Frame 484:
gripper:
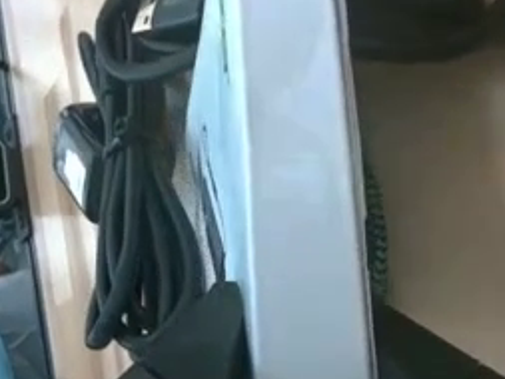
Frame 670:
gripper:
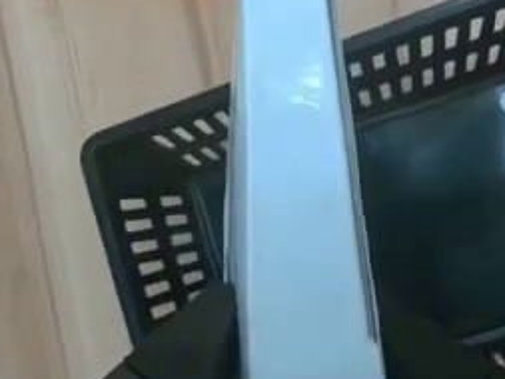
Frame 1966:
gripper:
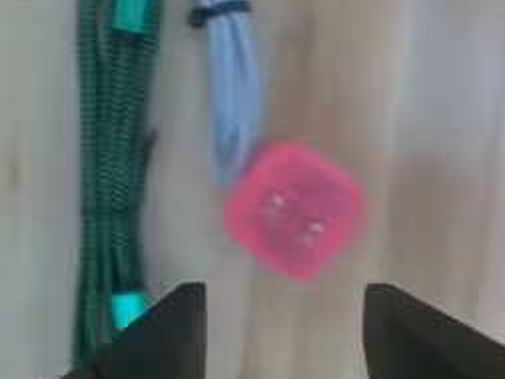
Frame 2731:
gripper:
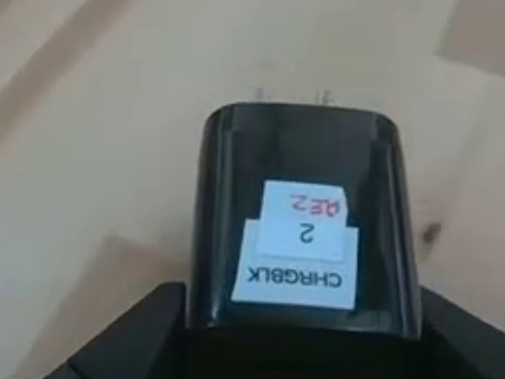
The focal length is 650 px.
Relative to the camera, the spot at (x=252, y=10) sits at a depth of 0.165 m.
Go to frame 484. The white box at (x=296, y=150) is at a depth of 0.088 m.
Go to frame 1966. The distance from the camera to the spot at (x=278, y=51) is 0.223 m.
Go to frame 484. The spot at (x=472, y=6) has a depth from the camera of 0.114 m.
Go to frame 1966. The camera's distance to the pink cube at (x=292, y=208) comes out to 0.190 m.
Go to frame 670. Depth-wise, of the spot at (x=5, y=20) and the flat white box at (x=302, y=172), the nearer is the flat white box at (x=302, y=172).
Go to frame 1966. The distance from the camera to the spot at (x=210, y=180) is 0.229 m.
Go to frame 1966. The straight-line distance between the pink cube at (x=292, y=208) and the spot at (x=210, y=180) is 0.048 m.
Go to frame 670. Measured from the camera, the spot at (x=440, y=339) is 0.083 m away.
